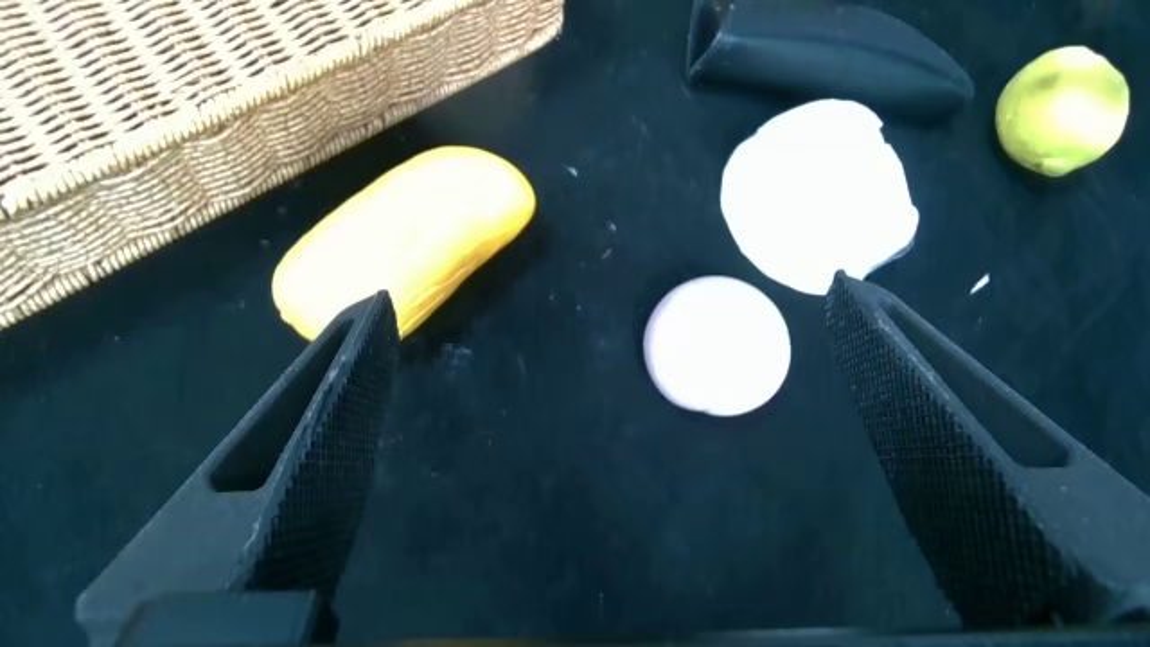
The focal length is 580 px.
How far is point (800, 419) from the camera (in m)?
0.306
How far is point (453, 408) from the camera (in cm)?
26.7
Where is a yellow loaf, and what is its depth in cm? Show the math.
Position in the image: (417, 230)
Edge pixels: (302, 335), (494, 157)
Span in the image = √((494 − 302)² + (335 − 157)²) = 262 px
Physical span ≈ 11.1 cm
Distance from the camera = focal length × physical span / span in the image = 580 × 11.1 / 262 = 24.6 cm
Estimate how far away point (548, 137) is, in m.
0.315
